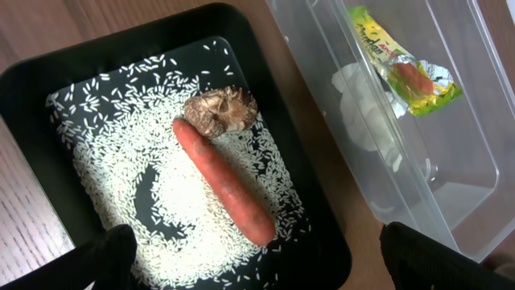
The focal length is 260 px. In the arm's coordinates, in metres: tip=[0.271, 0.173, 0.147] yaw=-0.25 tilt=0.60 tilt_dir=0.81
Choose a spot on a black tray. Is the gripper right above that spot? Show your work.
Black tray: pixel (32, 120)
Spot straight below the gripper: (205, 191)
Gap right in the image ~ -0.130 m
Gap up in the image ~ 0.058 m
Image right, in the arm's axes = (cos(yaw), sin(yaw)) = (cos(-0.25), sin(-0.25)) = (0.969, -0.247)
Image up, in the arm's axes = (-sin(yaw), cos(yaw)) = (0.247, 0.969)
Move = gap right * image right + gap up * image up = -0.130 * (0.969, -0.247) + 0.058 * (0.247, 0.969) = (-0.112, 0.088) m
New position = tip + move = (0.271, 0.173) + (-0.112, 0.088) = (0.159, 0.261) m
Length of the move = sqrt((-0.112)**2 + 0.088**2) = 0.142 m
Lined up (within 0.02 m)? 0.142 >= 0.02, so no
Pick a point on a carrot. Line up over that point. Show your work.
Carrot: pixel (224, 183)
Spot straight below the gripper: (205, 191)
Gap right in the image ~ 0.012 m
Gap up in the image ~ 0.009 m
Image right, in the arm's axes = (cos(yaw), sin(yaw)) = (cos(-0.25), sin(-0.25)) = (0.969, -0.247)
Image up, in the arm's axes = (-sin(yaw), cos(yaw)) = (0.247, 0.969)
Move = gap right * image right + gap up * image up = 0.012 * (0.969, -0.247) + 0.009 * (0.247, 0.969) = (0.014, 0.006) m
New position = tip + move = (0.271, 0.173) + (0.014, 0.006) = (0.285, 0.179) m
Length of the move = sqrt(0.014**2 + 0.006**2) = 0.015 m
Lined up before the move (within 0.02 m)? 0.015 < 0.02, so yes
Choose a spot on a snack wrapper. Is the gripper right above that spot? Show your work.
Snack wrapper: pixel (401, 68)
Spot straight below the gripper: (205, 191)
Gap right in the image ~ 0.171 m
Gap up in the image ~ 0.115 m
Image right, in the arm's axes = (cos(yaw), sin(yaw)) = (cos(-0.25), sin(-0.25)) = (0.969, -0.247)
Image up, in the arm's axes = (-sin(yaw), cos(yaw)) = (0.247, 0.969)
Move = gap right * image right + gap up * image up = 0.171 * (0.969, -0.247) + 0.115 * (0.247, 0.969) = (0.194, 0.069) m
New position = tip + move = (0.271, 0.173) + (0.194, 0.069) = (0.465, 0.242) m
Length of the move = sqrt(0.194**2 + 0.069**2) = 0.206 m
Lined up (within 0.02 m)? 0.206 >= 0.02, so no
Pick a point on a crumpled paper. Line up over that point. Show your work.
Crumpled paper: pixel (362, 113)
Spot straight below the gripper: (205, 191)
Gap right in the image ~ 0.115 m
Gap up in the image ~ 0.068 m
Image right, in the arm's axes = (cos(yaw), sin(yaw)) = (cos(-0.25), sin(-0.25)) = (0.969, -0.247)
Image up, in the arm's axes = (-sin(yaw), cos(yaw)) = (0.247, 0.969)
Move = gap right * image right + gap up * image up = 0.115 * (0.969, -0.247) + 0.068 * (0.247, 0.969) = (0.128, 0.037) m
New position = tip + move = (0.271, 0.173) + (0.128, 0.037) = (0.399, 0.210) m
Length of the move = sqrt(0.128**2 + 0.037**2) = 0.133 m
Lined up before the move (within 0.02 m)? 0.133 >= 0.02, so no
